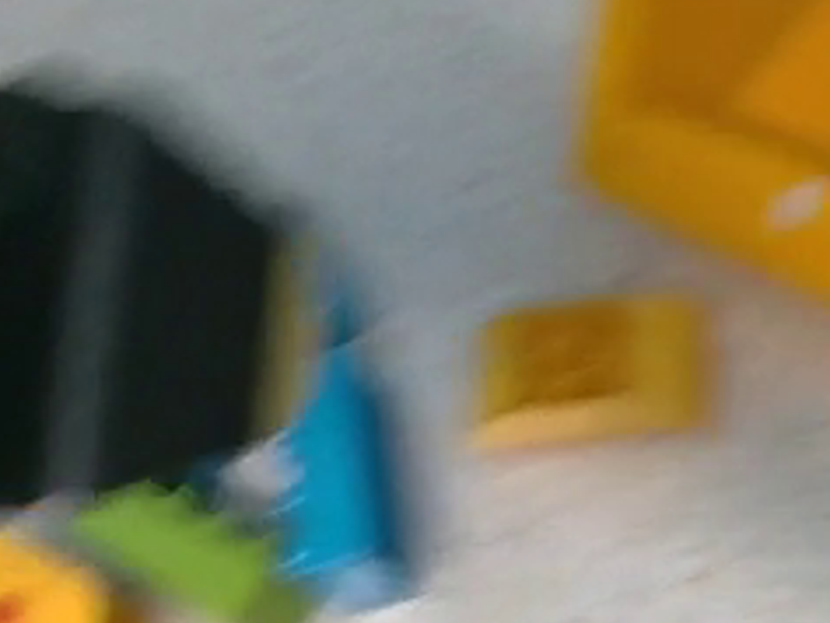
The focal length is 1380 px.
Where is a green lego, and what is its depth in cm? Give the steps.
Pixel: (176, 547)
Edge pixels: (175, 599), (219, 516)
Apparent size = √((219 − 175)² + (599 − 516)²) = 94 px
Physical size ≈ 2.5 cm
Distance = focal length × physical size ÷ apparent size = 1380 × 2.5 ÷ 94 = 36.7 cm
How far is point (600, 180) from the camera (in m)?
0.36
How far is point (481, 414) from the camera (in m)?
0.36
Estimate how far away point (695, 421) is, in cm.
34.9
